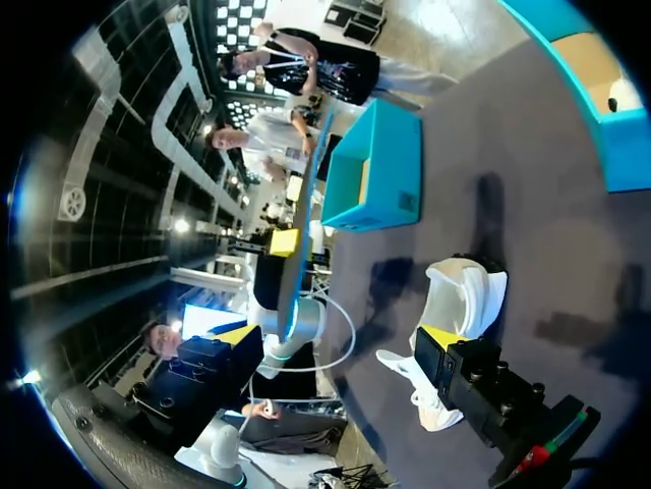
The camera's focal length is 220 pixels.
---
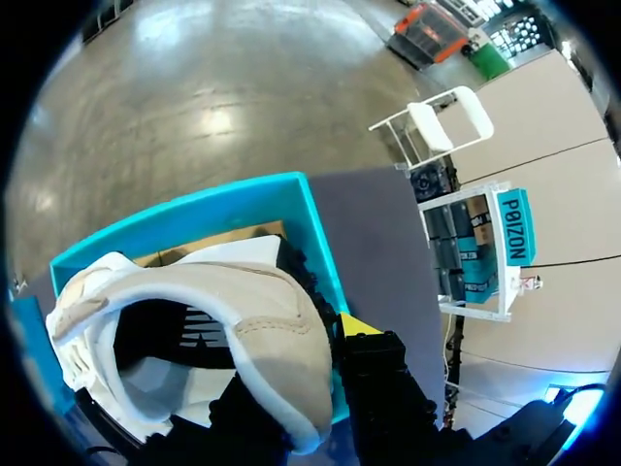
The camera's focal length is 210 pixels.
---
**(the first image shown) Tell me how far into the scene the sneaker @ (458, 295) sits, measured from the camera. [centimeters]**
25.8 cm.

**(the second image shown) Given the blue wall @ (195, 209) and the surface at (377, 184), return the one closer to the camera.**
The blue wall @ (195, 209).

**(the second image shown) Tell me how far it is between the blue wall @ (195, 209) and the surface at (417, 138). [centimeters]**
206.0 cm.

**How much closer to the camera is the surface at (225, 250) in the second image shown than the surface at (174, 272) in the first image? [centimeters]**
475.6 cm.

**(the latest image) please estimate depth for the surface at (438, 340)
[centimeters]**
44.1 cm.

